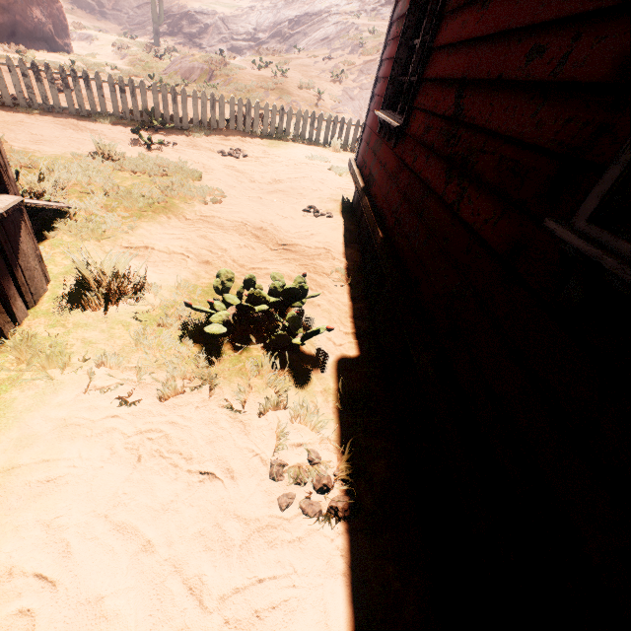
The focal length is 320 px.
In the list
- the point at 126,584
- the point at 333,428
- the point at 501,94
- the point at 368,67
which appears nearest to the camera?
the point at 126,584

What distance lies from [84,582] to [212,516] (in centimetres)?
60

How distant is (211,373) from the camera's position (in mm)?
2533

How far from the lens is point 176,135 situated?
28.5 ft

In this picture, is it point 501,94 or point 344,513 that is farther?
point 344,513

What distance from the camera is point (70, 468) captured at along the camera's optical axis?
1818mm

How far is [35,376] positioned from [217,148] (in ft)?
26.1

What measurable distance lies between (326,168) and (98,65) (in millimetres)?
18494

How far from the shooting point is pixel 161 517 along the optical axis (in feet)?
5.70

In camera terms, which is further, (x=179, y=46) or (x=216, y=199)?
(x=179, y=46)

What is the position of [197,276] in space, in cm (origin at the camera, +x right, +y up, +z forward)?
(-134, 44, 358)

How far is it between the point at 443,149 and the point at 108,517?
3024 mm

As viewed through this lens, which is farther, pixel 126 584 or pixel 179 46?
pixel 179 46

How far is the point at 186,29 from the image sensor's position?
33719 millimetres

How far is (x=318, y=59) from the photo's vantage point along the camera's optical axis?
19.3m

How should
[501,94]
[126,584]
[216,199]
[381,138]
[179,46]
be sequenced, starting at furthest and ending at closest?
[179,46] > [216,199] > [381,138] > [501,94] > [126,584]

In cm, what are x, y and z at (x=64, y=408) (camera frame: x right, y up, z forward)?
(-166, -62, 209)

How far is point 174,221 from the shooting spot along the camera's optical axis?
14.9 feet

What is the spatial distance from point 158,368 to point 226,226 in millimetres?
2900

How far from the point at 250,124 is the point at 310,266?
320 inches

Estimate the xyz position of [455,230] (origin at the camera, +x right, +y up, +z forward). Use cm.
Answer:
(83, 51, 188)

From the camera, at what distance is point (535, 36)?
144 cm

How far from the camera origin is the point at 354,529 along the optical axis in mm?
1863
